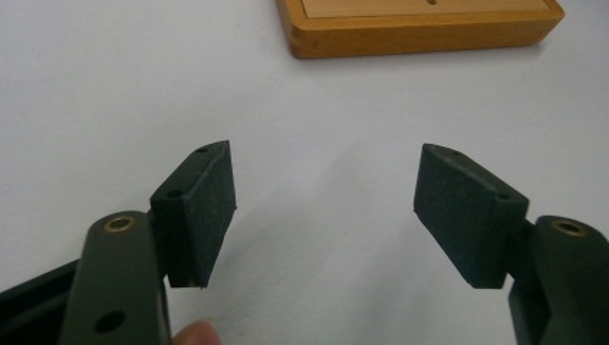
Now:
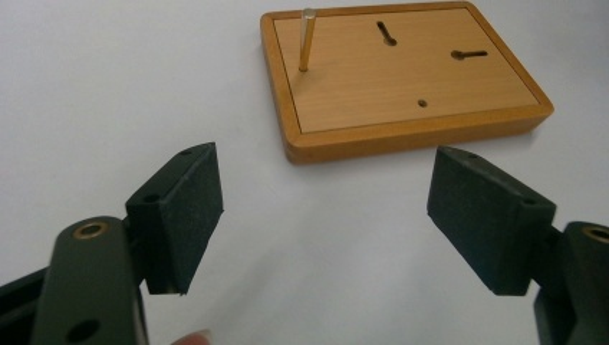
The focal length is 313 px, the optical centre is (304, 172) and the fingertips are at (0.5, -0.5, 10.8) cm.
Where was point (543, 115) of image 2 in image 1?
[554, 19]
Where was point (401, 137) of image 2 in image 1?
[410, 30]
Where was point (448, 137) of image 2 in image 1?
[457, 37]
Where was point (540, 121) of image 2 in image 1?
[551, 28]
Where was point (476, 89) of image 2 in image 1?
out of view
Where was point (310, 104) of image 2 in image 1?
out of view
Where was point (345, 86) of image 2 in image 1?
out of view
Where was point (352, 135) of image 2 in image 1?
[360, 23]
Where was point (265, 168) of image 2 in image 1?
[268, 62]
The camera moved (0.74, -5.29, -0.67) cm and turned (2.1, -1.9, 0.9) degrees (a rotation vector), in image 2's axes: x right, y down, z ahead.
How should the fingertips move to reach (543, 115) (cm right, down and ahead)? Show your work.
In image 1: (554, 19)
Lens distortion: small
Without the rotation = (554, 19) rotated by (-2.1, 1.9, -0.9) degrees = (564, 25)
Parallax in y = 25 - 115 = -90 px
Pixels from centre = 25 - 172 = -147 px
Depth = (focal length * move down - pixels from centre * move ahead) / parallax = (313 * (-5.29) - (-147) * (-0.67)) / (-90) = (-1655.77 - 98.49) / (-90) = -1754.26 / (-90) = 19.5 cm
Right of the camera = (x - centre x) * depth / focal length = (543 - 304) * 19.5 / 313 = 14.9 cm
Down from the camera = (y - centre y) * depth / focal length = (115 - 172) * 19.5 / 313 = -3.6 cm
Offset = (right, down, depth) - fingertips = (14.9, -3.6, 19.5) - (0.5, -0.5, 10.8) = (14.4, -3.1, 8.7) cm
Between the fingers? no
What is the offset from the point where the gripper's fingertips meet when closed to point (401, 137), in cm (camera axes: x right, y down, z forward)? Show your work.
In image 1: (410, 30)
Lens distortion: small
Without the rotation = (410, 30) rotated by (-2.1, 1.9, -0.9) degrees = (418, 40)
Parallax in y = 40 - 137 = -97 px
Pixels from centre = 40 - 172 = -132 px
Depth = (focal length * move down - pixels from centre * move ahead) / parallax = (313 * (-5.29) - (-132) * (-0.67)) / (-97) = (-1655.77 - 88.44) / (-97) = -1744.21 / (-97) = 18.0 cm
Right of the camera = (x - centre x) * depth / focal length = (401 - 304) * 18.0 / 313 = 5.6 cm
Down from the camera = (y - centre y) * depth / focal length = (137 - 172) * 18.0 / 313 = -2.0 cm
Offset = (right, down, depth) - fingertips = (5.6, -2.0, 18.0) - (0.5, -0.5, 10.8) = (5.1, -1.5, 7.2) cm
Between the fingers? no
